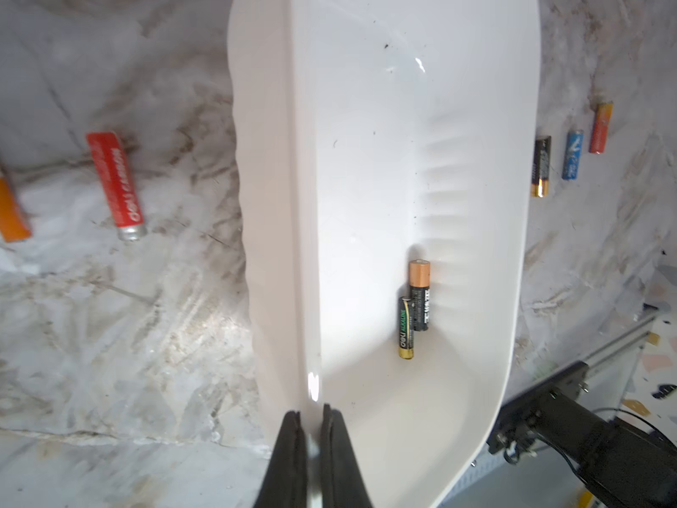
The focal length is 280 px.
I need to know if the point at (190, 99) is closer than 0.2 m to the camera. Yes
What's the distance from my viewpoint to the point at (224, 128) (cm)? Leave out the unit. 15.7
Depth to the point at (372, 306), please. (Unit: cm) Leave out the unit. 21.1
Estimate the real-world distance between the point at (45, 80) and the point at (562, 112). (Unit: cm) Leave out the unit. 37.8
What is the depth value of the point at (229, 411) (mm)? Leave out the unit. 205
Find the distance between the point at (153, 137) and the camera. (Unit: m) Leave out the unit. 0.142
